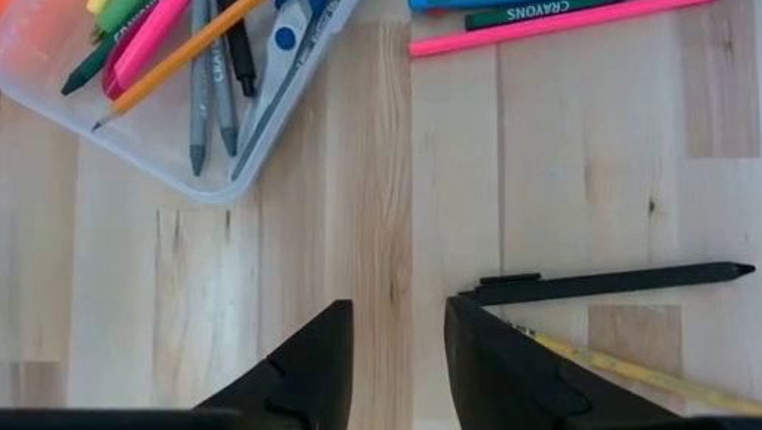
Prompt: If a horizontal line swept down the image from its top edge, which would it touch first, the black pen seen at (606, 281) or the yellow pencil seen at (637, 371)?
Response: the black pen

Prompt: If the camera image were accidentally flipped horizontally twice, which side of the gripper would the black pen seen at (606, 281) be on, right or left?
Response: right

